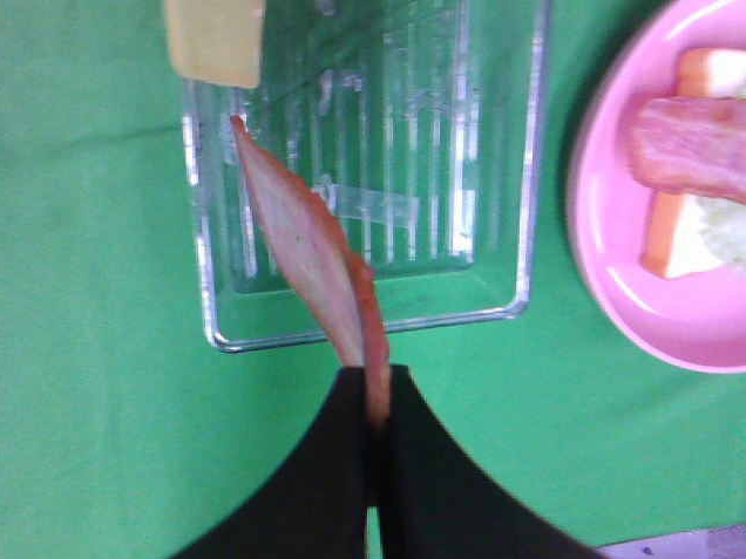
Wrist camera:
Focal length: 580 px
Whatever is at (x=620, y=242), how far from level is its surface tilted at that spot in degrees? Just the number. 7
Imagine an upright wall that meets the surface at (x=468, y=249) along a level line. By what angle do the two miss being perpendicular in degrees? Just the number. 0
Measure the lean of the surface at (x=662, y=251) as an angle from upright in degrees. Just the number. 6
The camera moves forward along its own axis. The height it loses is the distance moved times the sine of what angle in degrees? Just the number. 68
